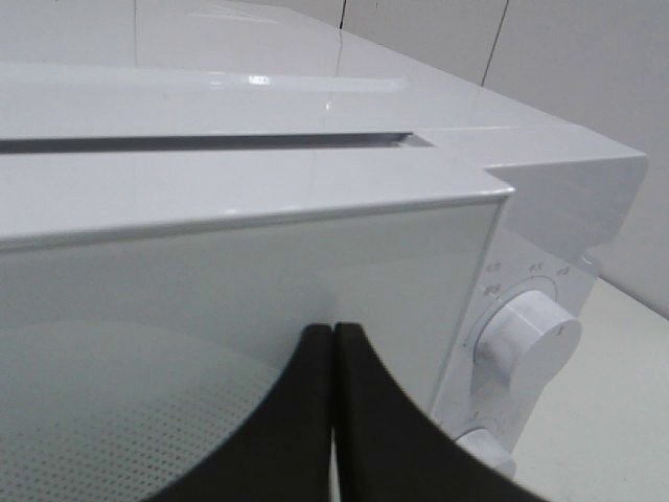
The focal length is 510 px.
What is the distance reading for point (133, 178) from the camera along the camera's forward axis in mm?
103

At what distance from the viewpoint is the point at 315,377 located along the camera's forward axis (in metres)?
0.092

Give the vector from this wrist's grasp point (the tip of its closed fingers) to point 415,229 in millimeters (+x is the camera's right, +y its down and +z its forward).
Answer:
(20, -31, 5)

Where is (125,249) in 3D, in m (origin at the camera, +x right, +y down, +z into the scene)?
(-0.036, 0.004, 0.091)

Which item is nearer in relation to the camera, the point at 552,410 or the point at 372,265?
the point at 372,265

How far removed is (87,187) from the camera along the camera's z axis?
97 mm

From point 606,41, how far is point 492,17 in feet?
0.541

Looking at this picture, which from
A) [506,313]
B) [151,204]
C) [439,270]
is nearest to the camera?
[151,204]

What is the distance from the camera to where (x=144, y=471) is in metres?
0.114

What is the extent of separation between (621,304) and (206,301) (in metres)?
0.609

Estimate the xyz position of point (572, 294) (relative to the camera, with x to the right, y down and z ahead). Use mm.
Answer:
(110, 30, 239)

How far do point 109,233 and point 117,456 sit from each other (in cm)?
5.1

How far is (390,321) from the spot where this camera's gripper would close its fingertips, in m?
0.023

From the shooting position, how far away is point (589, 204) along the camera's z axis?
0.205 meters

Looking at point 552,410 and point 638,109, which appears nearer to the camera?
point 552,410

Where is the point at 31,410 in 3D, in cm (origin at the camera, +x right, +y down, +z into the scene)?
(-5.5, 3.3, 9.5)

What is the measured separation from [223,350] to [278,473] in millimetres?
50

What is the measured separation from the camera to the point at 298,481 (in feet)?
0.203

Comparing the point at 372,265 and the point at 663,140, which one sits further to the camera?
the point at 663,140

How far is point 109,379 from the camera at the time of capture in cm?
10.0

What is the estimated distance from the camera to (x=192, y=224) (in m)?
0.095

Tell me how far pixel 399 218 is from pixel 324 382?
0.150 feet

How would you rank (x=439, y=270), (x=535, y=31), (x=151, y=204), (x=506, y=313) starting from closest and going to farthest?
1. (x=151, y=204)
2. (x=439, y=270)
3. (x=506, y=313)
4. (x=535, y=31)

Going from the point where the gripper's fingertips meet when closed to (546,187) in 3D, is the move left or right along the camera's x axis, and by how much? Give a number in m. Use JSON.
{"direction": "right", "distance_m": 0.075}

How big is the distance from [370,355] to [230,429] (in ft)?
0.144

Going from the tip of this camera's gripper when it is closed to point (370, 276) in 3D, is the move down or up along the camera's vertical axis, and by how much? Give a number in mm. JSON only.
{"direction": "up", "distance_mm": 20}

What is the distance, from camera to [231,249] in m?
0.102
